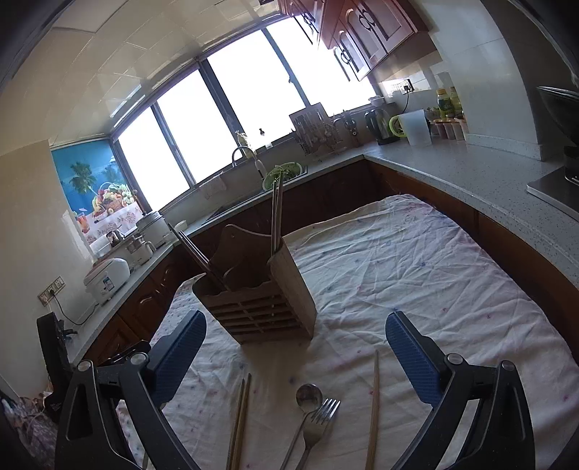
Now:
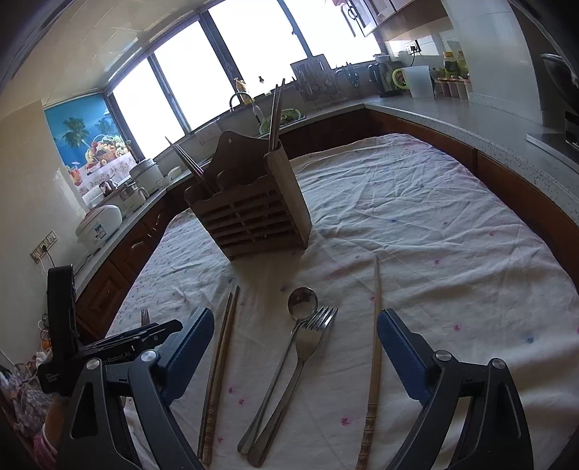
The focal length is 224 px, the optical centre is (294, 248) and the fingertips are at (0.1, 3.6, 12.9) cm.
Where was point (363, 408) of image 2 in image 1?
out of view
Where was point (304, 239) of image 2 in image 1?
[309, 331]
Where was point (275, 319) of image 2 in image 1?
[285, 409]
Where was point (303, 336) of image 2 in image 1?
[310, 428]
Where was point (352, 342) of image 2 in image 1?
[352, 432]
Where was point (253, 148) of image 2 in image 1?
[256, 243]
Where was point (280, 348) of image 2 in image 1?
[290, 434]
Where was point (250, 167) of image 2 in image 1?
[253, 265]
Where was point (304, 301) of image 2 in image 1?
[310, 399]
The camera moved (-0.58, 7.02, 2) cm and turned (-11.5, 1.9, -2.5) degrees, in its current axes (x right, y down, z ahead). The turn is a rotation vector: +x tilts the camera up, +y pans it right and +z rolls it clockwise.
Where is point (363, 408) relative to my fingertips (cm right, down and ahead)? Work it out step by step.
Same point in image 1: out of view, so can't triangulate
Depth ≈ 13.1 cm
Right of the camera ≈ 5.2 cm
Down from the camera ≈ 12.1 cm
From the fingertips = (right, down, depth) − fingertips = (5.2, 12.1, 13.1) − (0.1, 3.6, 12.9) = (5.1, 8.5, 0.2) cm
Is that point where the fingertips would close? no
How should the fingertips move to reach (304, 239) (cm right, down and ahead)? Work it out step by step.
Same point in image 1: (309, 331)
Lens distortion: too large to triangulate
Depth ≈ 30.7 cm
Right of the camera = (x − centre x) × depth / focal length = (304 − 294) × 30.7 / 224 = 1.4 cm
Down from the camera = (y − centre y) × depth / focal length = (239 − 248) × 30.7 / 224 = -1.2 cm
From the fingertips = (right, down, depth) − fingertips = (1.4, -1.2, 30.7) − (0.1, 3.6, 12.9) = (1.3, -4.8, 17.8) cm
Is that point where the fingertips would close? no
